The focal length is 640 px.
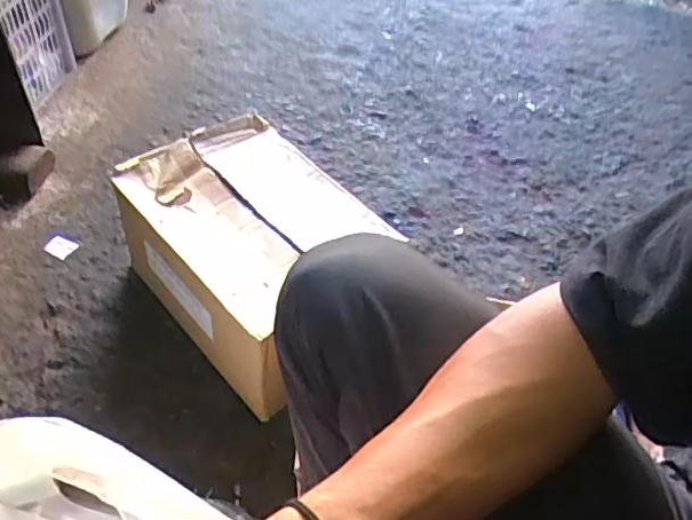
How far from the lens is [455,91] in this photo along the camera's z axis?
52.44 inches

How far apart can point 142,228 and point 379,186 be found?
1.593ft

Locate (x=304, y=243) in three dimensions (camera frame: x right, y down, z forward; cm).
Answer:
(-5.7, -2.3, 88.4)

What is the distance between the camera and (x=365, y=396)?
0.37 metres

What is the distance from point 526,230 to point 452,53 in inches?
20.68

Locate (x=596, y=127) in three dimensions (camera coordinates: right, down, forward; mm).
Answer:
(489, -258, 1247)

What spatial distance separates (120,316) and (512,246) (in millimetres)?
627

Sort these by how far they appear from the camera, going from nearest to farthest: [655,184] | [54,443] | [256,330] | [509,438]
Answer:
[509,438]
[54,443]
[256,330]
[655,184]

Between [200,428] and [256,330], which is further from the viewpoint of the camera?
[200,428]

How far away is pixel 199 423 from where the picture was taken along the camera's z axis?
2.702 ft

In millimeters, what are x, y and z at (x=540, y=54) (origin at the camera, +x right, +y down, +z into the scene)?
(421, -444, 1381)

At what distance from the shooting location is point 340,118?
48.67 inches

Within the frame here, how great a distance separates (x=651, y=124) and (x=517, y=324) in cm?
109.2

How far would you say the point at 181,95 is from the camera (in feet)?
3.82

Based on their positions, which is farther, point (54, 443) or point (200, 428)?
point (200, 428)

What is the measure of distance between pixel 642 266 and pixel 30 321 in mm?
817

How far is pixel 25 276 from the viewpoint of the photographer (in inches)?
36.08

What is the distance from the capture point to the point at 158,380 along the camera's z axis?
847mm

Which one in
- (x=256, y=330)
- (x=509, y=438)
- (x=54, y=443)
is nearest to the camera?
(x=509, y=438)

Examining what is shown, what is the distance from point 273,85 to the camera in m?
1.23

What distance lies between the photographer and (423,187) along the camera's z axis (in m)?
1.16

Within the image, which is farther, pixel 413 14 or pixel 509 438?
pixel 413 14
